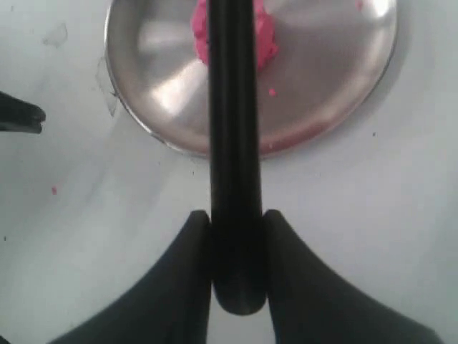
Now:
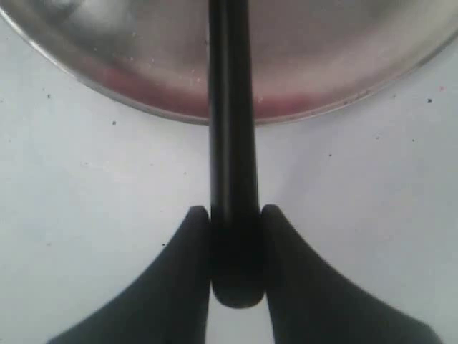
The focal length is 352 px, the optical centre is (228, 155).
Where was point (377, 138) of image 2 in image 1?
[340, 164]
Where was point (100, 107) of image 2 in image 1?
[177, 173]
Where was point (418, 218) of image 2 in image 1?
[383, 211]
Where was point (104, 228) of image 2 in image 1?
hidden
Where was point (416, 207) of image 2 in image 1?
[379, 204]
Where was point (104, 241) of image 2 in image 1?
hidden
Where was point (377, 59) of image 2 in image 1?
[325, 119]
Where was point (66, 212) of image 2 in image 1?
[161, 238]
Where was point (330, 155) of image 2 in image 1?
[313, 179]
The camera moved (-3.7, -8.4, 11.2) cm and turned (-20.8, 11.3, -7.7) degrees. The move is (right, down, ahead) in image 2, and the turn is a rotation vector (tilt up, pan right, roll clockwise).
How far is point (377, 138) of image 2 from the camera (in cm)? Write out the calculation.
Match in image 1: (340, 164)
Lens distortion: small
Without the rotation = (340, 164) rotated by (20.8, -11.3, 7.7) degrees = (277, 45)
Parallax in x = 277 - 377 = -100 px
Pixels from centre = 277 - 228 = 49 px
Depth = (focal length * move right - pixels from centre * move ahead) / parallax = (352 * (-3.7) - 49 * 11.2) / (-100) = (-1302.4 - 548.8) / (-100) = -1851.2 / (-100) = 18.5 cm
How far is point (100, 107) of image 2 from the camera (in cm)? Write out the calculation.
Match in image 1: (177, 173)
Lens distortion: small
Without the rotation = (177, 173) rotated by (20.8, -11.3, 7.7) degrees = (105, 26)
Parallax in y = 26 - 107 = -81 px
Pixels from centre = 26 - 155 = -129 px
Depth = (focal length * move down - pixels from centre * move ahead) / parallax = (352 * (-8.4) - (-129) * 11.2) / (-81) = (-2956.8 - (-1444.8)) / (-81) = -1512 / (-81) = 18.7 cm
